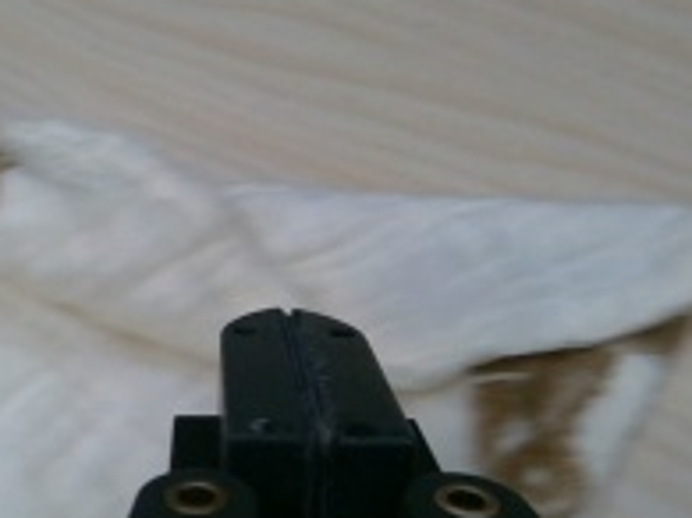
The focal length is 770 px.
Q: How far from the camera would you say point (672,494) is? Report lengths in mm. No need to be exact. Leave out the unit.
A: 163
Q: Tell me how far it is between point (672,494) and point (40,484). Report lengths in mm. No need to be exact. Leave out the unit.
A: 127
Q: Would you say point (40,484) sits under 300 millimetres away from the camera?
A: Yes
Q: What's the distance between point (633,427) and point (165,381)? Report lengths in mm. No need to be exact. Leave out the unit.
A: 99
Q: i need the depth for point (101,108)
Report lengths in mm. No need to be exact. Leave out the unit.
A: 209
